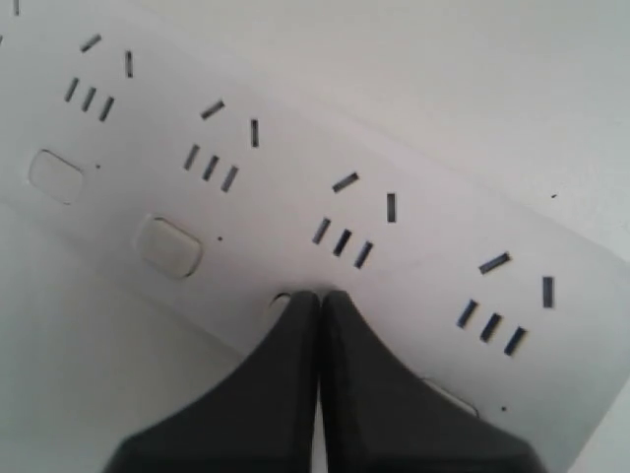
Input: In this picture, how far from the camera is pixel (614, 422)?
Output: 12.5 cm.
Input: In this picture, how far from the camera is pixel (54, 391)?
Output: 15.0 cm.
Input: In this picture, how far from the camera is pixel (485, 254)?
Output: 11.8 cm.
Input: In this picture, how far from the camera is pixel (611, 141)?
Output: 11.9 cm.
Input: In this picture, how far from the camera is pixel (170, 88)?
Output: 13.3 cm.
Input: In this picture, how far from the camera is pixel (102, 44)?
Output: 13.6 cm.
